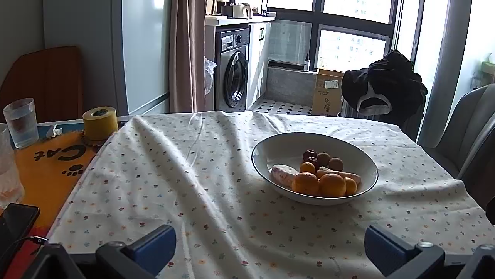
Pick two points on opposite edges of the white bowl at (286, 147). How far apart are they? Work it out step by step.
Actual span ≈ 20.0 cm
Opposite edges: (251, 159), (377, 179)
Span in the image = √((377 - 251)² + (179 - 159)²) = 128 px
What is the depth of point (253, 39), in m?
2.323
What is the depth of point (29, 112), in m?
0.468
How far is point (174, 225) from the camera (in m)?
0.351
